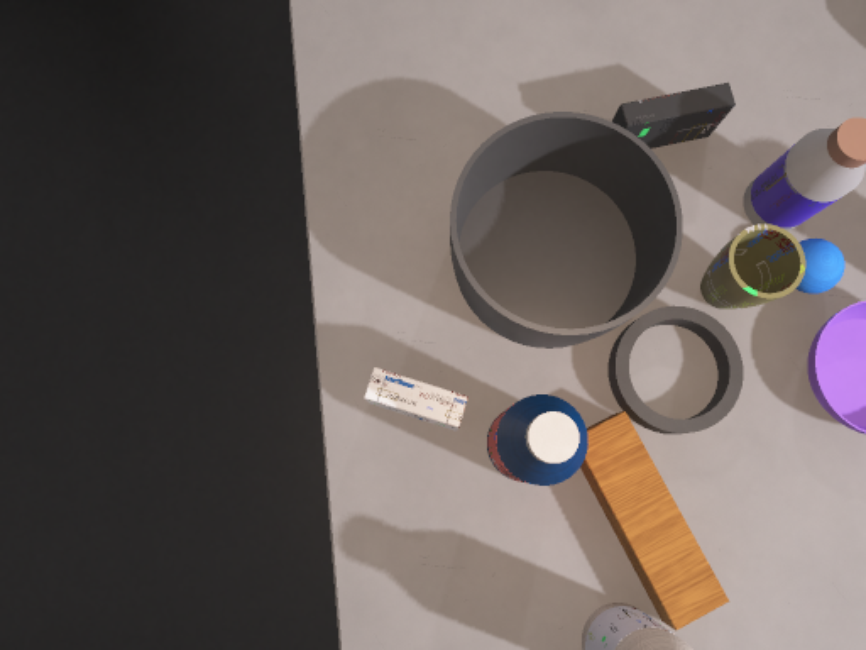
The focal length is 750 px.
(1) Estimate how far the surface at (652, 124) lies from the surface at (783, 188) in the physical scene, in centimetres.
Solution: 10.6 cm
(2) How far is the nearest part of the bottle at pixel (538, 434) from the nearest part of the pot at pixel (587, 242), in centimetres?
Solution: 4.1 cm
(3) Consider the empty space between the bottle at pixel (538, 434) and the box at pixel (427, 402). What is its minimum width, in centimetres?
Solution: 2.3 cm
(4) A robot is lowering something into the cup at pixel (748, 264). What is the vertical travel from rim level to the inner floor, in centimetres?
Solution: 8.1 cm
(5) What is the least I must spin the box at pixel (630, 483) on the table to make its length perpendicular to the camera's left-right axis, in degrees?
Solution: 28 degrees
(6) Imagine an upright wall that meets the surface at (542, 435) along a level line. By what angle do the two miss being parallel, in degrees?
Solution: 90 degrees
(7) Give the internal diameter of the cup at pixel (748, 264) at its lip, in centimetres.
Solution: 4.6 cm
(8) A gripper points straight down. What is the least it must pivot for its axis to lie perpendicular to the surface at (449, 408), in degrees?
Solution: 0 degrees
